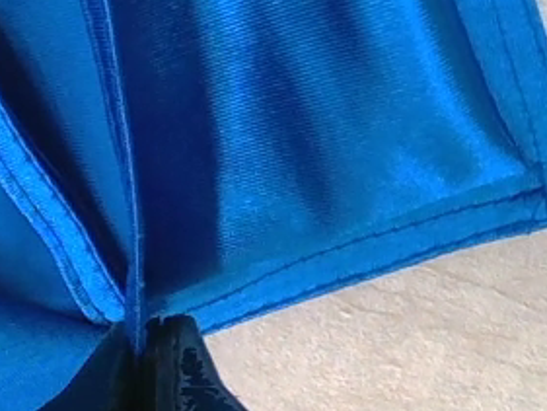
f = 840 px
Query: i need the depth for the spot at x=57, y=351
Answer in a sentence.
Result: From the look of it, the spot at x=57, y=351 is 0.154 m from the camera.
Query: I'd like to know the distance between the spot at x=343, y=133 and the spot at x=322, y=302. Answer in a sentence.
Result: A string stretched from the spot at x=343, y=133 to the spot at x=322, y=302 would measure 0.041 m.
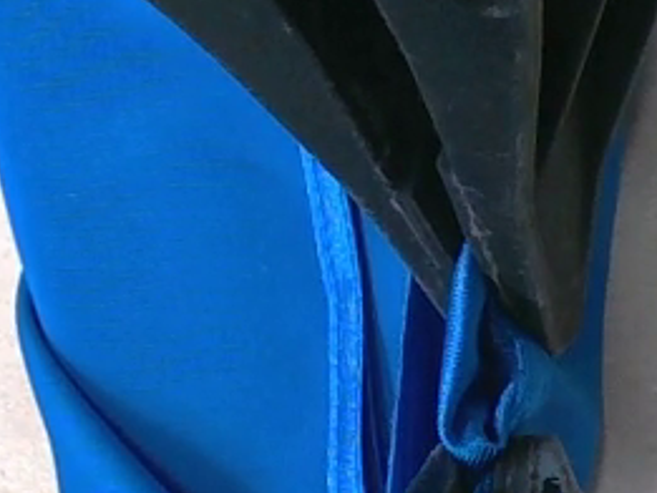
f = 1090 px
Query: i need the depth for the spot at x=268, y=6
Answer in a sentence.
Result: From the look of it, the spot at x=268, y=6 is 0.108 m from the camera.
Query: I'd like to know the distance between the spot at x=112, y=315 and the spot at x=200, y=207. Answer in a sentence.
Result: A string stretched from the spot at x=112, y=315 to the spot at x=200, y=207 would measure 0.029 m.
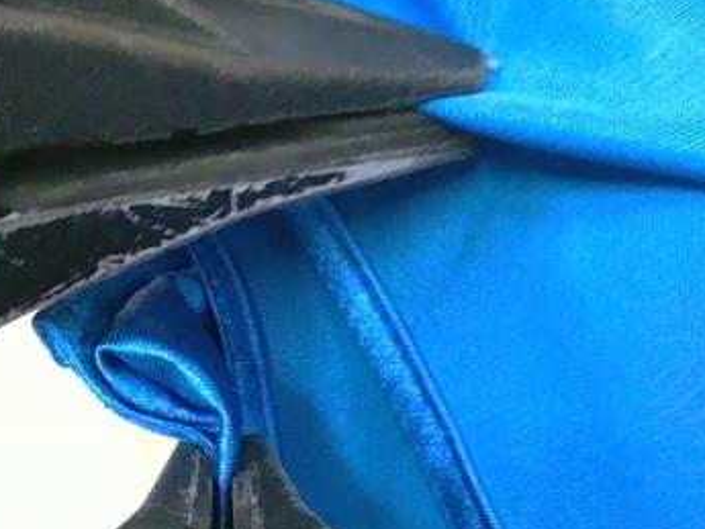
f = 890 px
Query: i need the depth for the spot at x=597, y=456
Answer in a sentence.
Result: From the look of it, the spot at x=597, y=456 is 0.128 m from the camera.
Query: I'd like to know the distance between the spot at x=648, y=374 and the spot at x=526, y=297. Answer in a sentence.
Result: A string stretched from the spot at x=648, y=374 to the spot at x=526, y=297 would measure 0.022 m.
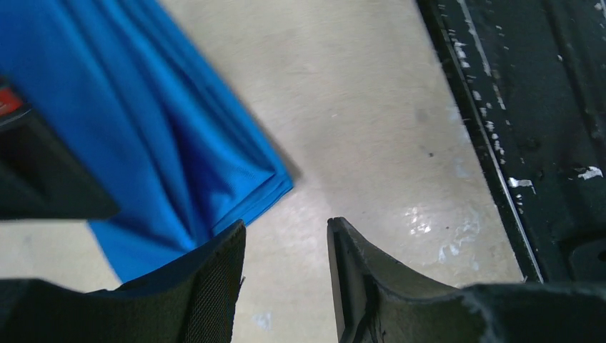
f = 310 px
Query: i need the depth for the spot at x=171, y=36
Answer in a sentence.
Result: From the look of it, the spot at x=171, y=36 is 0.192 m from the camera.
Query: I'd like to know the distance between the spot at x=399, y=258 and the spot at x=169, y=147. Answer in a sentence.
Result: A string stretched from the spot at x=399, y=258 to the spot at x=169, y=147 would measure 0.166 m.
